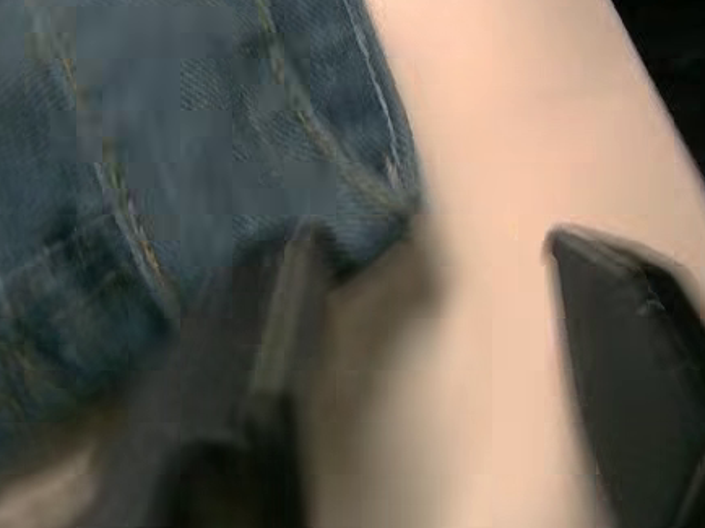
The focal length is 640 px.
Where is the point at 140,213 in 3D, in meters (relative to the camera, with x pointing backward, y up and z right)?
(-0.104, 0.008, -0.034)

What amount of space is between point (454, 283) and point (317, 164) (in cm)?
3.0

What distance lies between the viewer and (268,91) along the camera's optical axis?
10.9 cm

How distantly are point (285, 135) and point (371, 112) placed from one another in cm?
1.5

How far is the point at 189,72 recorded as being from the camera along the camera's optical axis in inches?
4.38

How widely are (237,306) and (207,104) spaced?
2.08 inches

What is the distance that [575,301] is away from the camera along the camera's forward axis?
0.089 m

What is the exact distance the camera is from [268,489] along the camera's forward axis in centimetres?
6.1

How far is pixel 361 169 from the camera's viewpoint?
104mm

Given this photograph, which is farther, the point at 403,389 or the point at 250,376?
the point at 403,389

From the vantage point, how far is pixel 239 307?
68 mm

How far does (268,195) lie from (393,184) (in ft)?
0.068

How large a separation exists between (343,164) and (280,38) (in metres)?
0.028

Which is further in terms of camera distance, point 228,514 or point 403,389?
point 403,389

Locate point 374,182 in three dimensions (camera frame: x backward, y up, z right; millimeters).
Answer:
(-106, 14, 4)

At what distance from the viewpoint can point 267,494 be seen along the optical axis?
2.44 inches

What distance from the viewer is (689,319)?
66 mm

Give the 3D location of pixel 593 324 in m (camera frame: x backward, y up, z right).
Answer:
(-0.082, -0.008, 0.031)

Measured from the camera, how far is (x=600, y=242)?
8.9cm

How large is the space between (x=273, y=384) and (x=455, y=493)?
0.175ft
